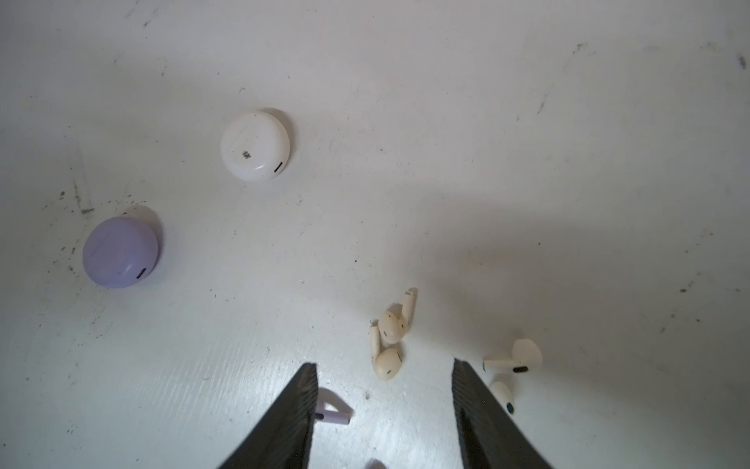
(1) Quick sanity check: is the cream earbud at (386, 362) closer than 10 centimetres to the end effector tips?
Solution: yep
